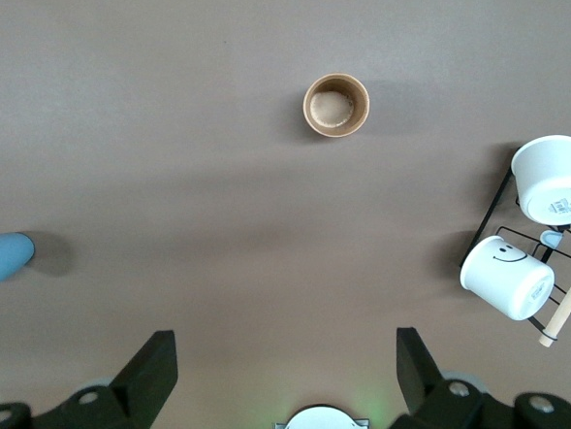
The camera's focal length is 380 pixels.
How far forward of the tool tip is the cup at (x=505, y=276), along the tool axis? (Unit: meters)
roughly 0.318 meters
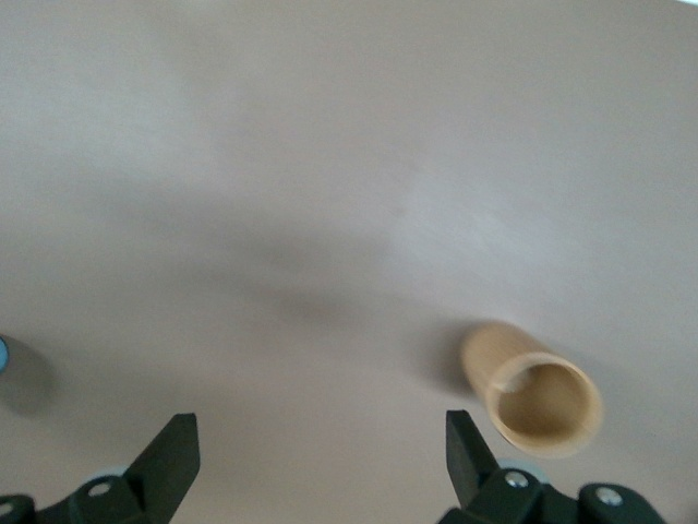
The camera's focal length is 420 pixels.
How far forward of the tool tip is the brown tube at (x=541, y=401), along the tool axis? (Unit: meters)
roughly 0.215 meters
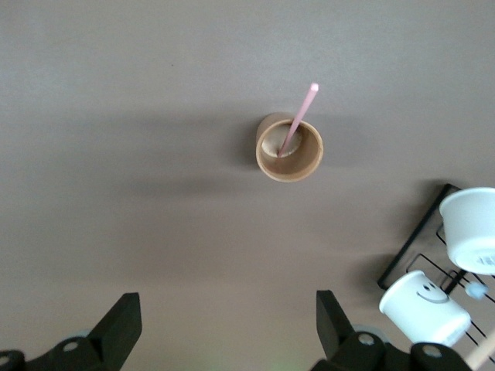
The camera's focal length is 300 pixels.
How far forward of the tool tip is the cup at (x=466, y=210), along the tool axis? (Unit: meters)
roughly 0.237 meters
